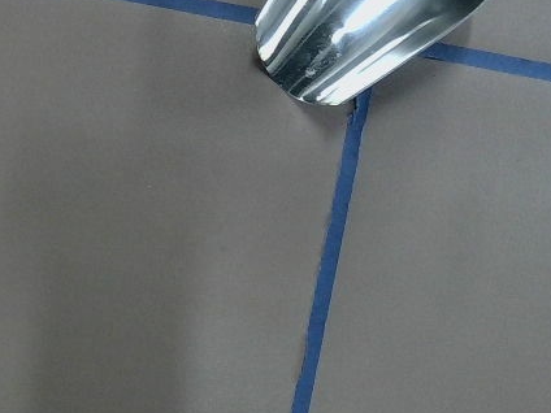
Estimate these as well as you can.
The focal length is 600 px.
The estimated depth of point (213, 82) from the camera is 35.4 centimeters.
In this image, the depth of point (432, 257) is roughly 36.7 centimeters.
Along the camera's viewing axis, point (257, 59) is 35.4 centimeters out.
